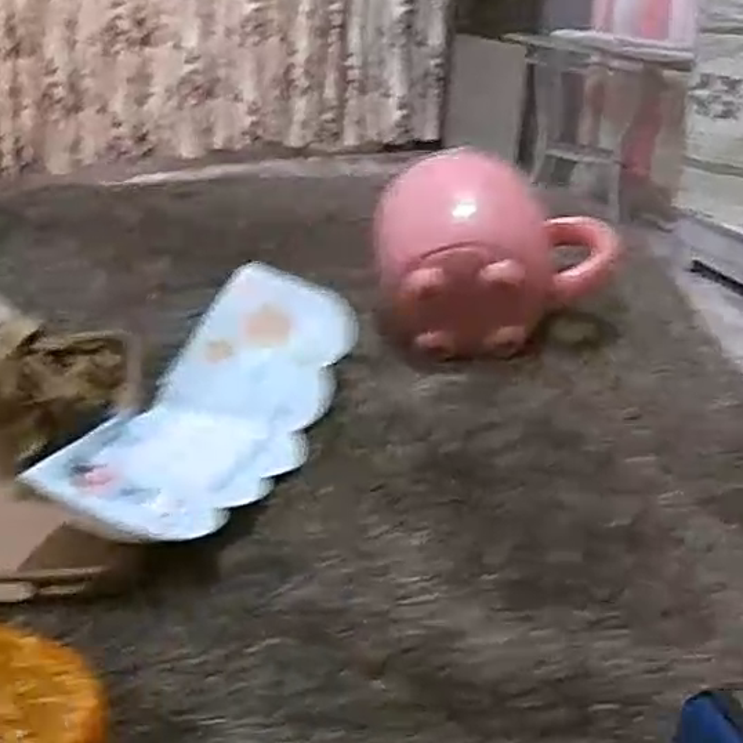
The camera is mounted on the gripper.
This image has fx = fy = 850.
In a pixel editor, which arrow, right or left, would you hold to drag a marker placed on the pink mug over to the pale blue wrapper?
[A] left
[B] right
[A]

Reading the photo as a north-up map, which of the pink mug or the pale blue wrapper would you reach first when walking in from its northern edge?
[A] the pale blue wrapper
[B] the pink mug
[B]

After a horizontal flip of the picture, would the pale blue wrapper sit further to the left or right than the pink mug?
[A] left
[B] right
[B]

